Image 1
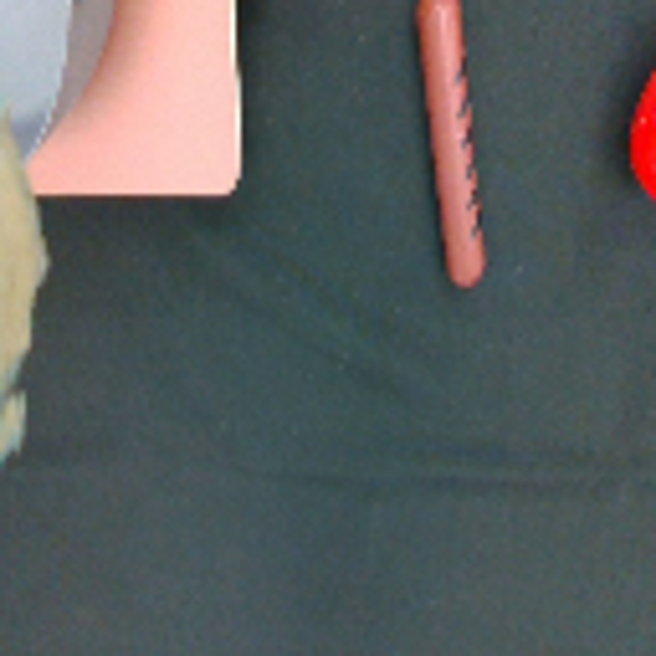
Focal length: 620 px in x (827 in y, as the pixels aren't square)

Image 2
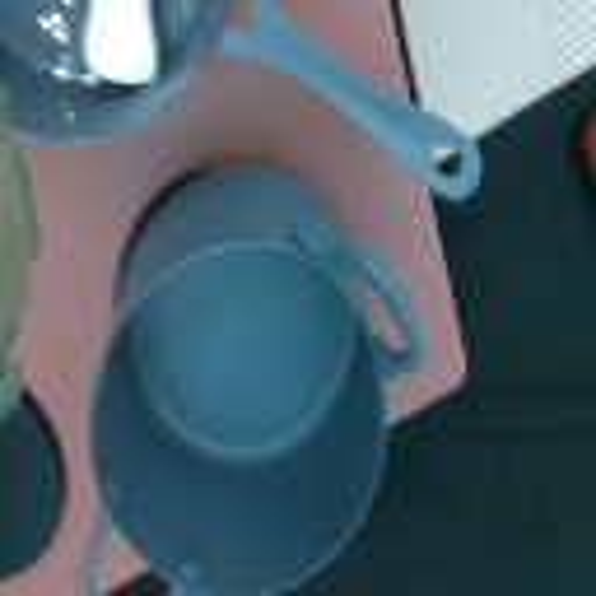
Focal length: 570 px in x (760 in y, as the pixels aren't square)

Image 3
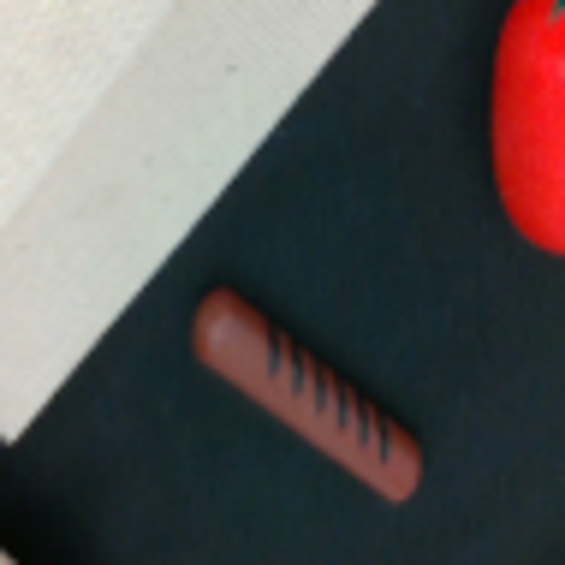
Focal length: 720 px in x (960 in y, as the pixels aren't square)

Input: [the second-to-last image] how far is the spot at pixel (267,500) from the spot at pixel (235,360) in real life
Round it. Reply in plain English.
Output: Looks like 2 inches.
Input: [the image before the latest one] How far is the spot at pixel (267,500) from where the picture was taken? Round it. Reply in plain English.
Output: Maybe 11 inches.
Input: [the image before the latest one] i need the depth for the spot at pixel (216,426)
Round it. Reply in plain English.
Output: That's 11 inches.
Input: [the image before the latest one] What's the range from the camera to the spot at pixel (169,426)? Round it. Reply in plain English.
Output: I'd estimate 11 inches.
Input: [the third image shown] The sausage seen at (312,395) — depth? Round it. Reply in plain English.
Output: That's 11 inches.
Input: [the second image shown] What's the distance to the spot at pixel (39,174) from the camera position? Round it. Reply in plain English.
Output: Somewhere near 10 inches.
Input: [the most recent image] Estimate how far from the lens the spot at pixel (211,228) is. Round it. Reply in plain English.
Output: About 11 inches from the camera.
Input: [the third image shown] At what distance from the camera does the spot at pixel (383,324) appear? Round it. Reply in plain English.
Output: Close to 12 inches.
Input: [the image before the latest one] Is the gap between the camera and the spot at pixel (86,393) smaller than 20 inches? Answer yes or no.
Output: Yes.
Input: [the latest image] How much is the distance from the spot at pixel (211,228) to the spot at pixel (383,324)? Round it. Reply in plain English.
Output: 3 inches
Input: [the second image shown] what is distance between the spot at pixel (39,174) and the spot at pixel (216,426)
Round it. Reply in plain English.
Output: Just about 5 inches.
